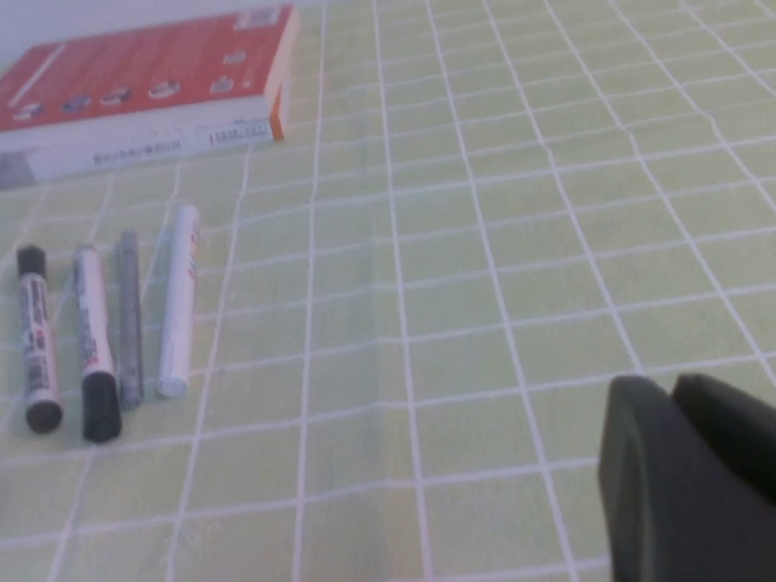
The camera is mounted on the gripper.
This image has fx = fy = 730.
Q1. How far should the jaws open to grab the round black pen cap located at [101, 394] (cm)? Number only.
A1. 1.5

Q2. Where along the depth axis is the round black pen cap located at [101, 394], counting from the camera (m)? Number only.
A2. 0.332

